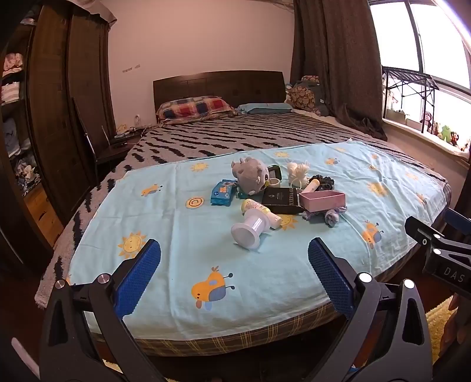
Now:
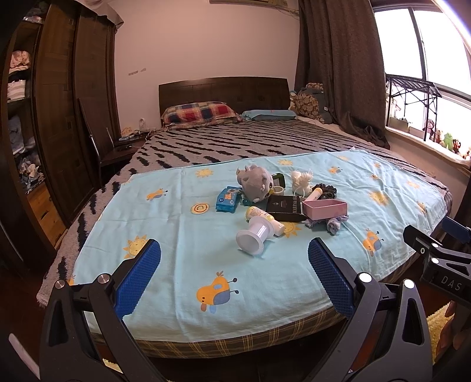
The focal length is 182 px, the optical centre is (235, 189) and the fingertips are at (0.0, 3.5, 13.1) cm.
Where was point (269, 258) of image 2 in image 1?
[266, 251]
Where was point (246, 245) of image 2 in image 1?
[242, 239]
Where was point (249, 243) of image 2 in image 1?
[245, 237]
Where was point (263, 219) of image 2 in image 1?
[258, 212]
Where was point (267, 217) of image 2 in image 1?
[263, 210]
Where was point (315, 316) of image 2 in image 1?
[315, 311]
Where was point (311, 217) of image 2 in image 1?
[308, 209]
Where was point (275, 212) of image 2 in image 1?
[271, 204]
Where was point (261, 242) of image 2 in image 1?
[257, 236]
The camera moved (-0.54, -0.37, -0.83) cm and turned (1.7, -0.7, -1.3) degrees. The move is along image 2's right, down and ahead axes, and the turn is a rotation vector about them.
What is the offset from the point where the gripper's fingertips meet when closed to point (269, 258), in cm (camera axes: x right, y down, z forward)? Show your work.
Same point in image 1: (266, 251)
Lens distortion: small
Without the rotation = (266, 251) rotated by (-1.7, 0.7, 1.3) degrees = (267, 258)
Disparity in x = 267 - 269 = -2 px, too small to triangulate
Estimated depth ≈ 27.1 cm
Right of the camera ≈ 5.4 cm
Down from the camera ≈ 10.9 cm
From the fingertips = (right, down, depth) - fingertips = (5.4, 10.9, 27.1) - (0.0, 3.5, 13.1) = (5.4, 7.4, 14.0) cm
Would closing now pinch that exact spot? no
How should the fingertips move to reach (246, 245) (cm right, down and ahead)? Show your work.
Same point in image 1: (242, 239)
Lens distortion: small
Without the rotation = (242, 239) rotated by (-1.7, 0.7, 1.3) degrees = (243, 245)
Disparity in x = 243 - 246 = -3 px, too small to triangulate
Estimated depth ≈ 27.9 cm
Right of the camera ≈ 1.7 cm
Down from the camera ≈ 9.0 cm
From the fingertips = (right, down, depth) - fingertips = (1.7, 9.0, 27.9) - (0.0, 3.5, 13.1) = (1.7, 5.5, 14.8) cm
Would closing now pinch that exact spot? no
